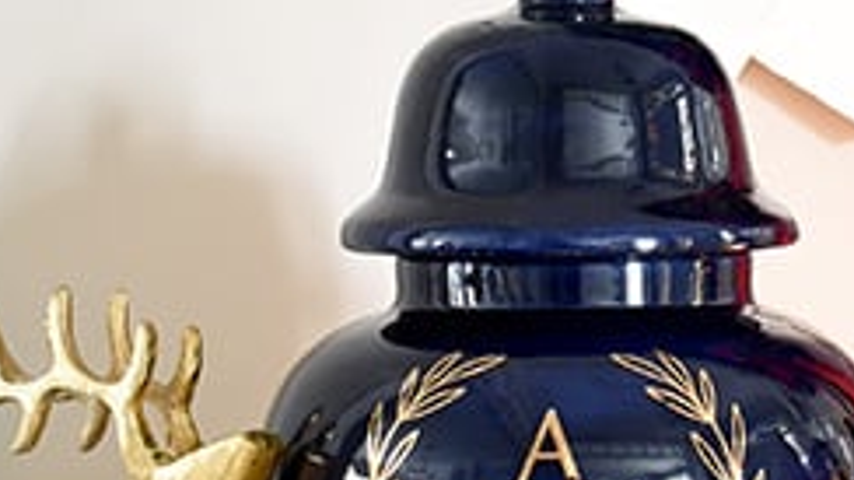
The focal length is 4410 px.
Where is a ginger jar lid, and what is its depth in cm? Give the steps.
Location: (568, 148)
Edges: (393, 131), (785, 211)
Apparent span = √((785 − 393)² + (211 − 131)²) = 400 px
Physical span ≈ 14.6 cm
Depth = focal length × physical span ÷ apparent span = 4410 × 14.6 ÷ 400 = 161.0 cm
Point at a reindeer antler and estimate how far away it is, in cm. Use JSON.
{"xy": [75, 380], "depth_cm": 166.9}
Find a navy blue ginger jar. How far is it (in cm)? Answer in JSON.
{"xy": [554, 457], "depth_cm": 154.4}
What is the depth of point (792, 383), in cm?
159.4
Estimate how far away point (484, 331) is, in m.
1.598
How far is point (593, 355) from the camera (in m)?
1.569
